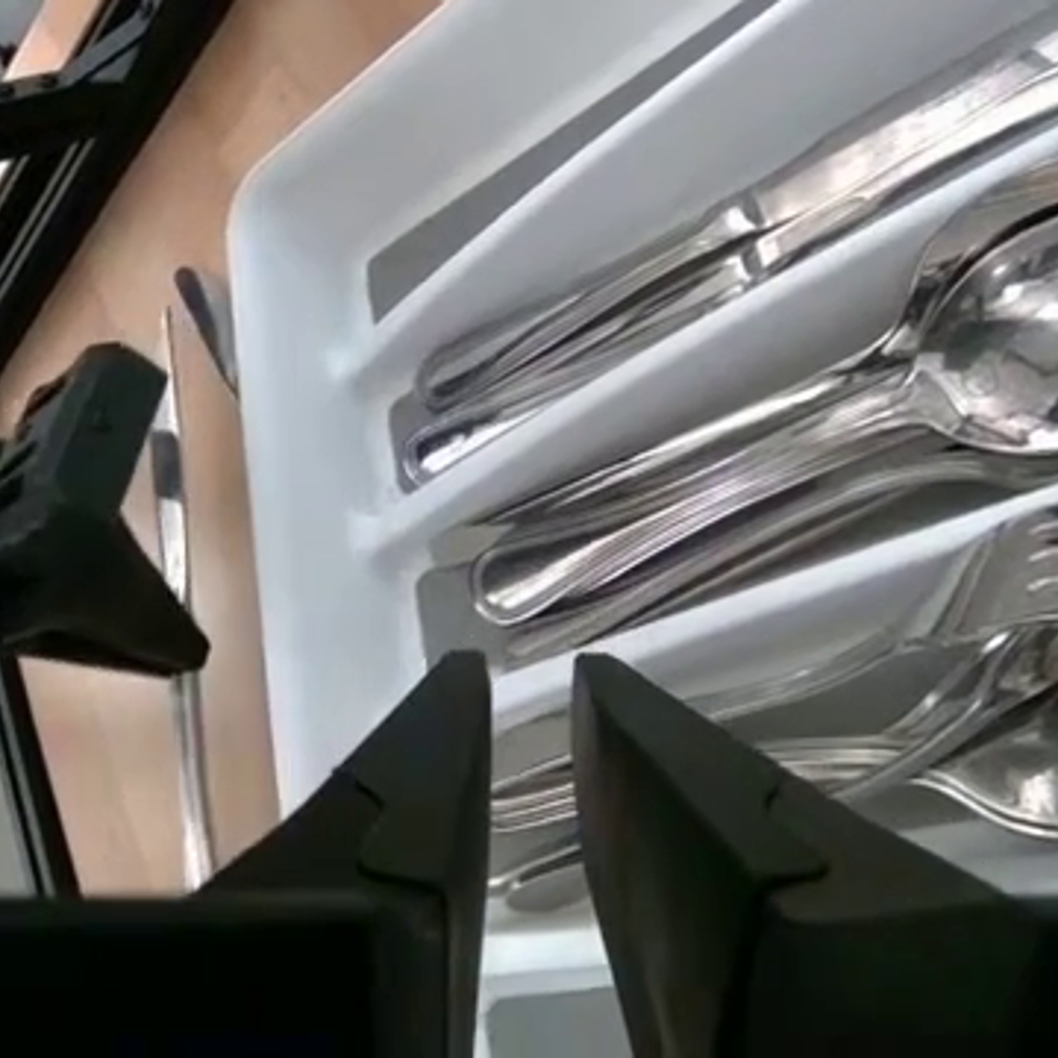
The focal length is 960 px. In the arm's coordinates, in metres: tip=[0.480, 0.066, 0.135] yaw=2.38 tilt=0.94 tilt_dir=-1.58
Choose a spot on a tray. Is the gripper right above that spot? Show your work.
Tray: pixel (333, 504)
Where the gripper would land: (876, 736)
Gap right in the image ≈ -0.149 m
Gap up in the image ≈ 0.074 m
Image right, in the arm's axes = (cos(yaw), sin(yaw)) = (cos(2.38), sin(2.38)) = (-0.724, 0.690)
Image up, in the arm's axes = (-sin(yaw), cos(yaw)) = (-0.690, -0.724)
Move = gap right · image right + gap up · image up = -0.149 · (-0.724, 0.690) + 0.074 · (-0.690, -0.724) = (0.057, -0.156) m
Goal = tip + move = (0.480, 0.066) + (0.057, -0.156) = (0.537, -0.090) m
Distance to move = √(0.057² + (-0.156)²) = 0.166 m
Lined up (within 0.02 m)? 0.166 ≥ 0.02, so no
